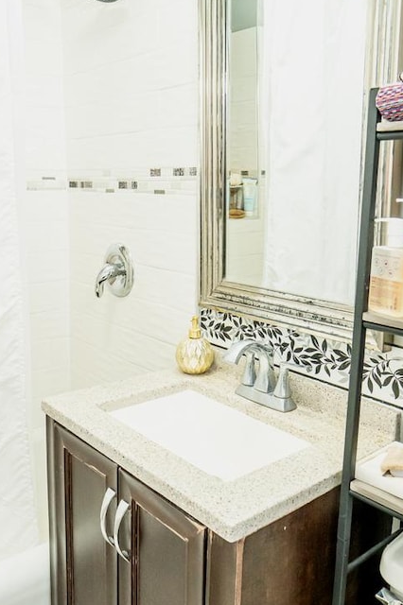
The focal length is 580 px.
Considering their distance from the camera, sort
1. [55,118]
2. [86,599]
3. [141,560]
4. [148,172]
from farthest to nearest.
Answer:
[55,118] > [148,172] > [86,599] > [141,560]

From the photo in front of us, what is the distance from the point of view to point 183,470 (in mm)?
1124

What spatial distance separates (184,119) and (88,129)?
0.56 metres

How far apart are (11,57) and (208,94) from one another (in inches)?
20.5

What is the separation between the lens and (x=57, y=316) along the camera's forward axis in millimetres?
2334

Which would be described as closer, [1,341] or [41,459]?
[1,341]

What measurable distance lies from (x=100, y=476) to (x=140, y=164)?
1027 millimetres

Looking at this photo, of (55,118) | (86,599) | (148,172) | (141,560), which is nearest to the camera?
(141,560)

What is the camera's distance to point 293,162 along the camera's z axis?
1.44 metres

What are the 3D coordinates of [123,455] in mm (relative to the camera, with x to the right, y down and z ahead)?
(-159, 311, 1187)

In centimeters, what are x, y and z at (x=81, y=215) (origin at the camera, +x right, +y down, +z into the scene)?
(-46, -34, 221)

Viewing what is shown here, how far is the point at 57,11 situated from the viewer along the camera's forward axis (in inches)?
85.0

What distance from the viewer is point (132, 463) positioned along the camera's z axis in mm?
1163

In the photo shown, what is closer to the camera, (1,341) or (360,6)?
(360,6)

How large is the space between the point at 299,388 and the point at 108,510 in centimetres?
55

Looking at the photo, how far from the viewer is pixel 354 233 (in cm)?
133

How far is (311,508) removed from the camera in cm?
111

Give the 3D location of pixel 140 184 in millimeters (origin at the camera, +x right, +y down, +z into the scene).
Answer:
(-201, -388, 1892)

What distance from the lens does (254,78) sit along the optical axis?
1.49 metres

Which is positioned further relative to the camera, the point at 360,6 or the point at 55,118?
the point at 55,118

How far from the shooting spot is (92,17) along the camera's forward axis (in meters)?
2.01

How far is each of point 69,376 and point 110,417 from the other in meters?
1.11

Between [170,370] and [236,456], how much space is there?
1.46 feet
